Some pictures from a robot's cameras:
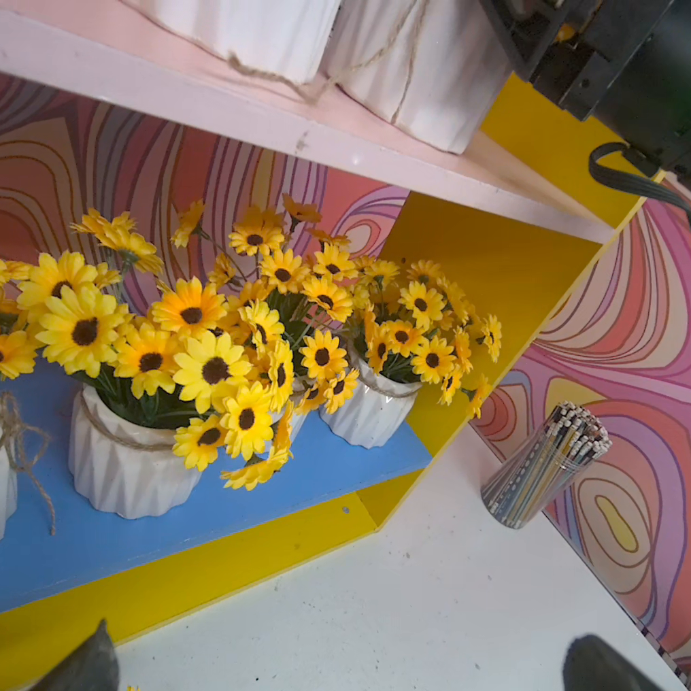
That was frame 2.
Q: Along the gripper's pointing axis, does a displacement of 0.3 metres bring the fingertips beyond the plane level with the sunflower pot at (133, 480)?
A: yes
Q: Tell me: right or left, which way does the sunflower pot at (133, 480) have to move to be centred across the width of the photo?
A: right
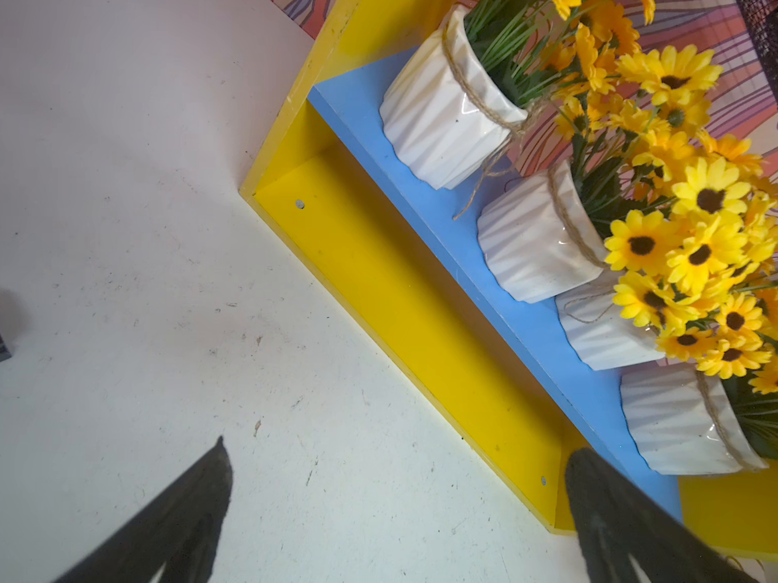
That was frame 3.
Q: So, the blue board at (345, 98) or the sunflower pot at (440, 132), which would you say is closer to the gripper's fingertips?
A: sunflower pot
